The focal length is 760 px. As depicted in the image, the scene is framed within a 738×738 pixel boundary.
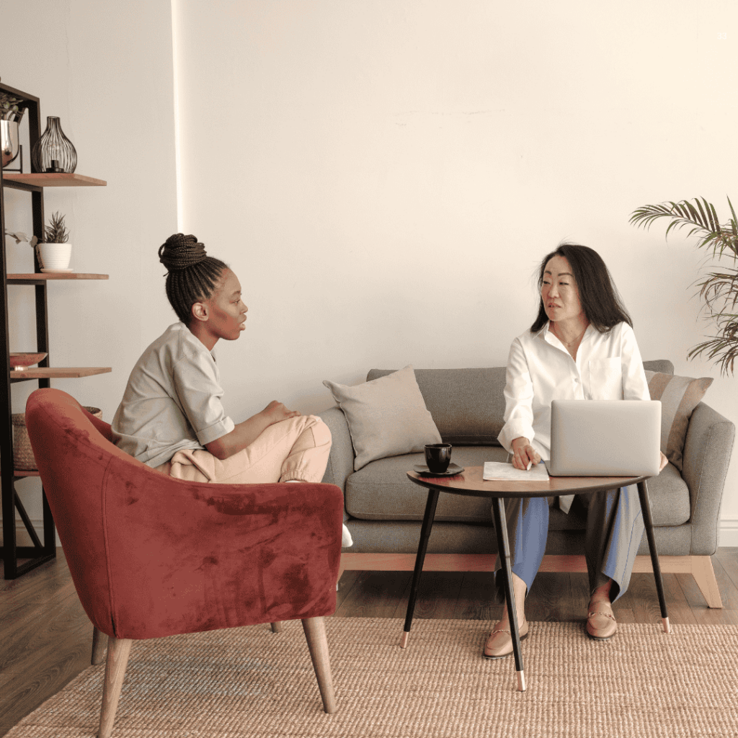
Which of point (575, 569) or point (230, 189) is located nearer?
point (575, 569)

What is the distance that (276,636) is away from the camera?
7.68 ft

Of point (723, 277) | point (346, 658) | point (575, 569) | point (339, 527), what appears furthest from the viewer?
point (723, 277)

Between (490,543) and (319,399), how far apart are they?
4.01 feet

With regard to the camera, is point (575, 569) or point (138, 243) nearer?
point (575, 569)

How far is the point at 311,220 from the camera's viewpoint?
3455mm

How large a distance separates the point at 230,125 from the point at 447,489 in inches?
89.2

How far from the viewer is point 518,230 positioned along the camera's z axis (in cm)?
335

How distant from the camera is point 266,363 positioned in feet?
11.6

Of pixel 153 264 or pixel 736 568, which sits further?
pixel 153 264

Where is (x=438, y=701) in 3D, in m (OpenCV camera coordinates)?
(0.17, 0.83, 1.90)

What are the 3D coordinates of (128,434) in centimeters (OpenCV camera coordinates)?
(-62, 17, 196)

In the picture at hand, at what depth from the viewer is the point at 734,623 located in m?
2.36

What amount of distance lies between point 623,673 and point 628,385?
0.87 metres

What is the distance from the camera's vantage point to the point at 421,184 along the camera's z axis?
11.1 ft

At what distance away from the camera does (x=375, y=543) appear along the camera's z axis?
8.65 ft

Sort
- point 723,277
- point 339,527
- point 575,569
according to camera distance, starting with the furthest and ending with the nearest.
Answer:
1. point 723,277
2. point 575,569
3. point 339,527

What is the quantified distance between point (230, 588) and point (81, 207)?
7.73 feet

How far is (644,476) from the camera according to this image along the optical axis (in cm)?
198

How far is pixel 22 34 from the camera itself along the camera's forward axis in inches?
137

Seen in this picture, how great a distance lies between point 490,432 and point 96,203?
205cm

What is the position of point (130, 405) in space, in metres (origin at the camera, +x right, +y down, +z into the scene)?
(-0.62, 0.09, 1.97)

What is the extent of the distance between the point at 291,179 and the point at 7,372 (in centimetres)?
145
